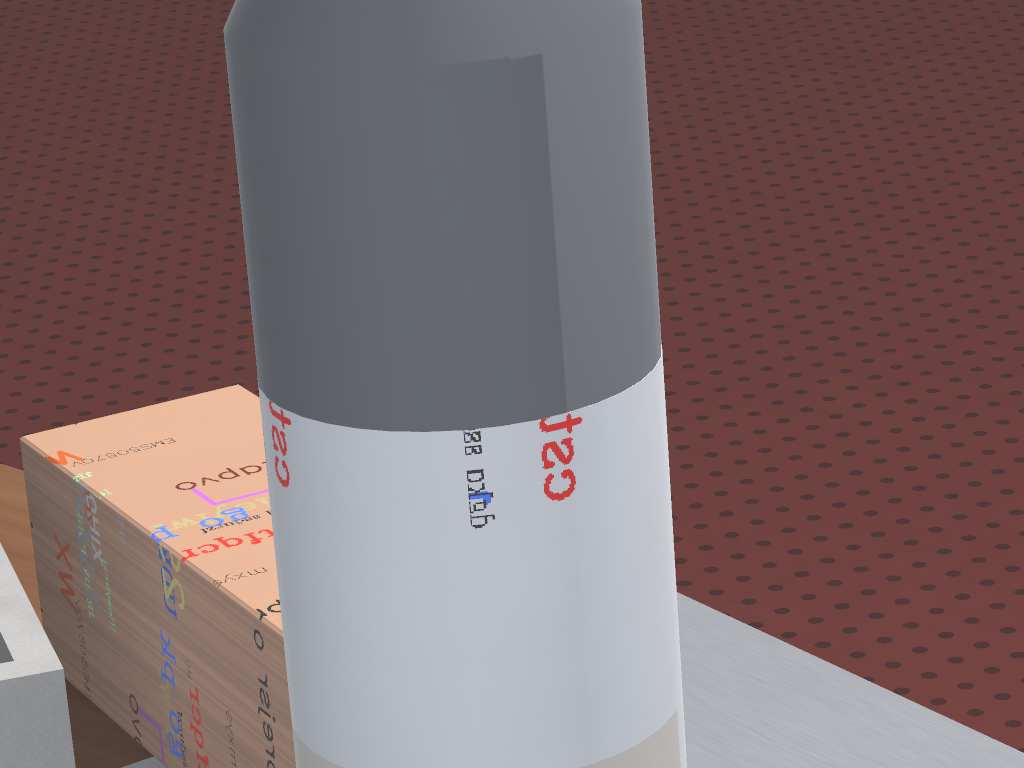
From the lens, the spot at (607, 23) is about 73.3 cm away.
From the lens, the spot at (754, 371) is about 359.9 cm away.
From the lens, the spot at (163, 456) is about 98.4 cm away.
